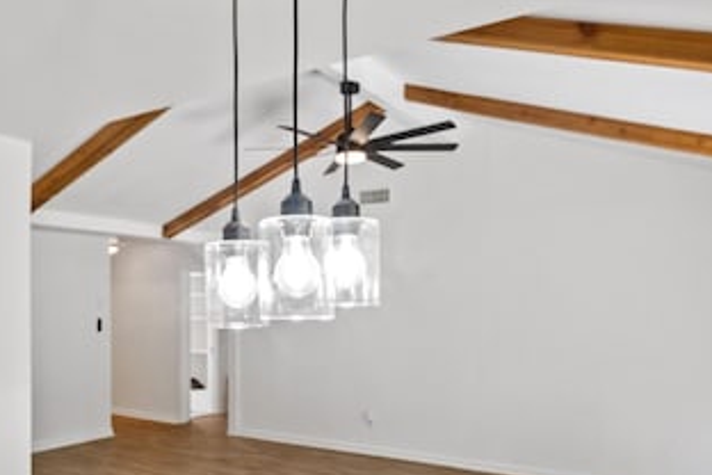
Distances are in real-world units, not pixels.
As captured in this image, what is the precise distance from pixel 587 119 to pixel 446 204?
1810 millimetres

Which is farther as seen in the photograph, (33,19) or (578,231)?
(578,231)

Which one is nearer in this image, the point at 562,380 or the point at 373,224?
the point at 373,224

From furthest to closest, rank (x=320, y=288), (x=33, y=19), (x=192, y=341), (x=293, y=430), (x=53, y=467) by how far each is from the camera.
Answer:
(x=192, y=341), (x=293, y=430), (x=53, y=467), (x=33, y=19), (x=320, y=288)

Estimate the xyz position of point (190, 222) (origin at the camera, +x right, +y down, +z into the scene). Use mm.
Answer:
(-1987, -173, 7426)

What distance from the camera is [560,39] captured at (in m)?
3.49

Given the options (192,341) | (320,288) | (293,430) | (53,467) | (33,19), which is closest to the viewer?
(320,288)

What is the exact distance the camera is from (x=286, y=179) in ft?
24.5

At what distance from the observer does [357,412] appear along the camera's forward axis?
23.0ft

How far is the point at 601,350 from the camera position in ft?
19.8

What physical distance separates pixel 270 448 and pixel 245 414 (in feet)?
2.63

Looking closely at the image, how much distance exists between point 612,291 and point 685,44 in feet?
10.4

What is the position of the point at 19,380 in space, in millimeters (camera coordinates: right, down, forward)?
(-1789, 759, 3092)

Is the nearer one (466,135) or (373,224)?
(373,224)

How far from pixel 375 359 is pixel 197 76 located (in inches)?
180

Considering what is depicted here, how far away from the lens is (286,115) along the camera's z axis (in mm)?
6079

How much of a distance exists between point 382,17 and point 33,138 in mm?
1955

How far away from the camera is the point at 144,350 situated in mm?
8384

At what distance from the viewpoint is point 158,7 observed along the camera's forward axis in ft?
7.81

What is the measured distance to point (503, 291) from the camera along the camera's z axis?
643 centimetres

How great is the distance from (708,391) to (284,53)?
462 centimetres

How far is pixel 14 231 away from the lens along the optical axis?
123 inches

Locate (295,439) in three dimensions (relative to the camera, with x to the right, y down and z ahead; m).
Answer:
(-0.72, 2.35, 7.28)
